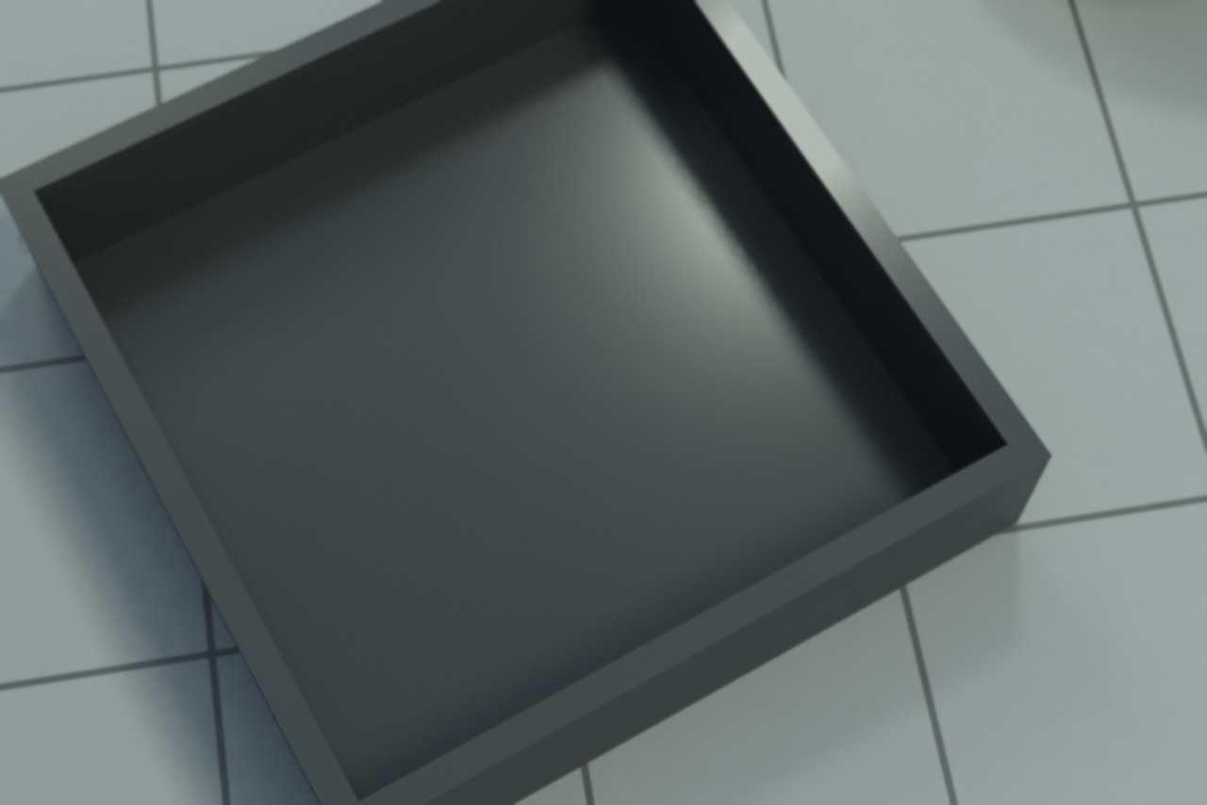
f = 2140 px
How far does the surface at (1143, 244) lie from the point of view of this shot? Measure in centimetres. 37.3 cm.
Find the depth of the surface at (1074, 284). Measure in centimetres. 37.0 cm.
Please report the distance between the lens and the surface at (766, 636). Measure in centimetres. 32.7 cm.
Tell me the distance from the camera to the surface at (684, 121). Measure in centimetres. 37.9 cm.
